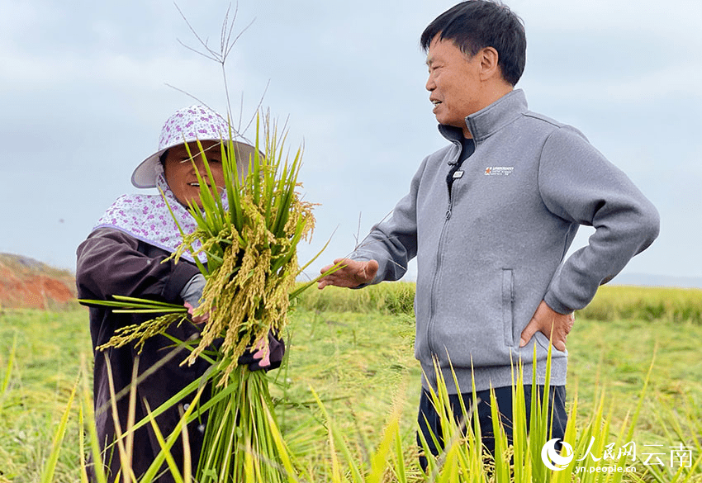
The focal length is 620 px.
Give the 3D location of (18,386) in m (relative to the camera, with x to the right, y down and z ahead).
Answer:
(-2.70, 1.18, 5.04)

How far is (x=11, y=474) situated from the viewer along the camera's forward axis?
2.93m

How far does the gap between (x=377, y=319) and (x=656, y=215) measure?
4.12 ft

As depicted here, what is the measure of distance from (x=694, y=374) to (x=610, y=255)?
6009 millimetres

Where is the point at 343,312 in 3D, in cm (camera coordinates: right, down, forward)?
(-3, 35, 308)

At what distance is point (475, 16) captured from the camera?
6.64 ft

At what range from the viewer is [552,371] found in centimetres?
186

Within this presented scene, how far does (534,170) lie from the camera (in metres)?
1.88

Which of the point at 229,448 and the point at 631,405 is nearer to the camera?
the point at 229,448

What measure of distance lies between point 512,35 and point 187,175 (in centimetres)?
116

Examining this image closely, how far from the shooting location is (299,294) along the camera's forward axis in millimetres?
1638

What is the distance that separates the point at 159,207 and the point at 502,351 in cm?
118

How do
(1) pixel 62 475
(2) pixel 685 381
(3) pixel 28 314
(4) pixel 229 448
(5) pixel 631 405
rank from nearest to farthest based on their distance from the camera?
(4) pixel 229 448, (1) pixel 62 475, (5) pixel 631 405, (2) pixel 685 381, (3) pixel 28 314

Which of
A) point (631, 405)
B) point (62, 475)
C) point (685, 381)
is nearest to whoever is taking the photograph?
point (62, 475)

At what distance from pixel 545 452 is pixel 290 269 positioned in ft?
2.37

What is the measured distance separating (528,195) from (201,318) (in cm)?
102

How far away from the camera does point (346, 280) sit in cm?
195

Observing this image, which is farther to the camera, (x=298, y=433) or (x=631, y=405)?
(x=631, y=405)

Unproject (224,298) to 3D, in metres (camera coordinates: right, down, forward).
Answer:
(-0.29, 0.13, 1.43)

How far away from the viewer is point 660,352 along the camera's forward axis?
828cm

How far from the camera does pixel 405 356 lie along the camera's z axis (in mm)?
2277

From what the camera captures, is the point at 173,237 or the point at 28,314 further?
the point at 28,314

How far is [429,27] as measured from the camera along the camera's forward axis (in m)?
2.12
